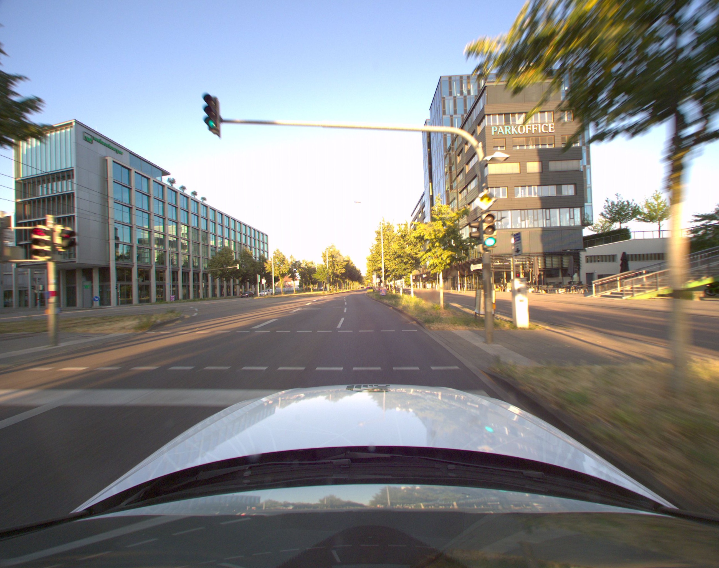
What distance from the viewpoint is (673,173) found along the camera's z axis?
292cm

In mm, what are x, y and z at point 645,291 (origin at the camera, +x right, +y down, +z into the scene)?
(17819, 551, 17050)

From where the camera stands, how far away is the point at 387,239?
37402mm

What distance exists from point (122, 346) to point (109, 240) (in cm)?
5277

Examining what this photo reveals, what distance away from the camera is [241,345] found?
23.1 feet

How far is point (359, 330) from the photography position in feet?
29.3

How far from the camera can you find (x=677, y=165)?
2908 mm

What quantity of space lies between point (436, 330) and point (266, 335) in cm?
541

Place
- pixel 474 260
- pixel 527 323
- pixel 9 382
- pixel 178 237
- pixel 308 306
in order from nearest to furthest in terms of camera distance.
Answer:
pixel 9 382, pixel 527 323, pixel 308 306, pixel 474 260, pixel 178 237

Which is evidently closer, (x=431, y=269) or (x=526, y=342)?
(x=526, y=342)

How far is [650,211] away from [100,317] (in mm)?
65439

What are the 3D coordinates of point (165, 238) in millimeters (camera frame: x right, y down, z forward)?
(-42061, -9197, 56780)

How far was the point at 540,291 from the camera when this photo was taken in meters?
29.4

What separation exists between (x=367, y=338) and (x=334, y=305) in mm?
12869

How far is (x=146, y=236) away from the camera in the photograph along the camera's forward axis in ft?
173

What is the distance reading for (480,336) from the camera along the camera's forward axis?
7571 mm

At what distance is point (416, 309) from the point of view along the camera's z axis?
13988 mm

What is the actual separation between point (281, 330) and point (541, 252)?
3780cm

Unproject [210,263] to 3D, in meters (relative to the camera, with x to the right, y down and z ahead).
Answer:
(-33.36, -3.96, 58.18)

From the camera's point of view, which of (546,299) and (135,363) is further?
(546,299)

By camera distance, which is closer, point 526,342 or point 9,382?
point 9,382

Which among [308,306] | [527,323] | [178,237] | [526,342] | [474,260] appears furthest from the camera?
[178,237]

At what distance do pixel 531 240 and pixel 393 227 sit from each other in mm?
18571
